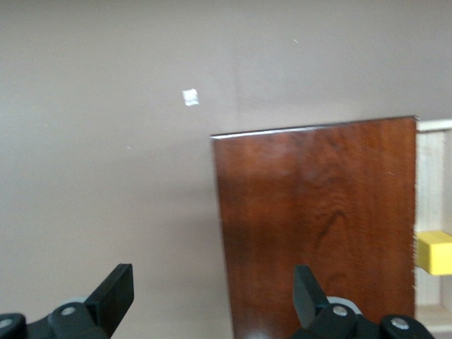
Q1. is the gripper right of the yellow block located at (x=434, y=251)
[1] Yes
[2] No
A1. 2

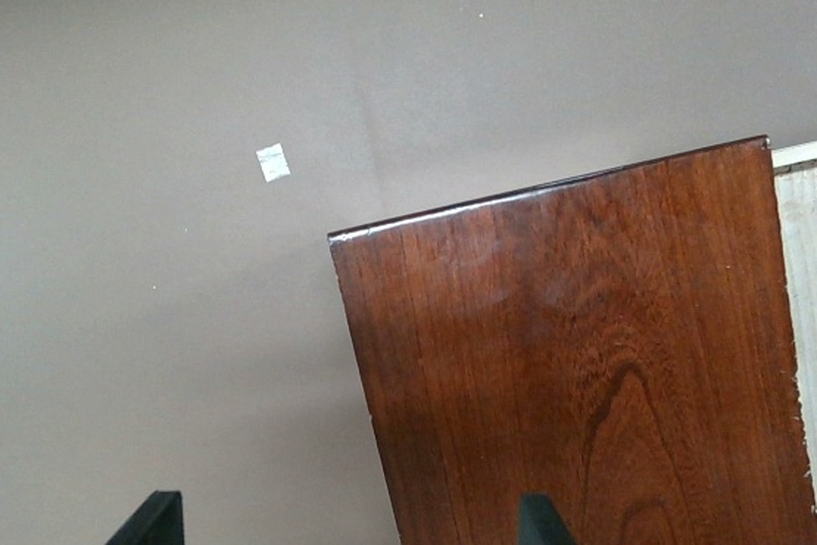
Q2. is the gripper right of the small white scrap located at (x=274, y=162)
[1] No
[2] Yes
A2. 2

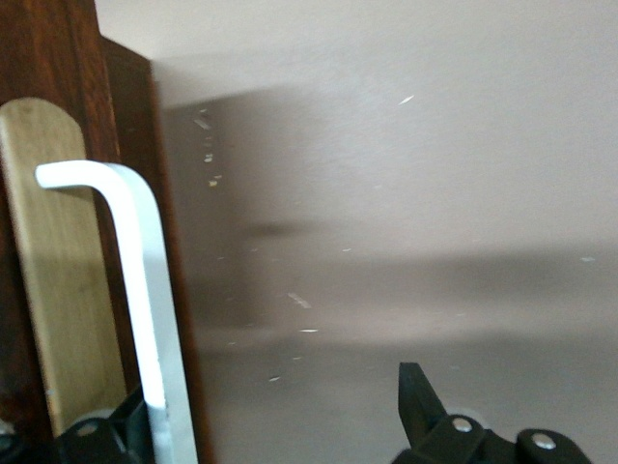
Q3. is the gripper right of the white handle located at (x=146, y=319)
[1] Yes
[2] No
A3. 1

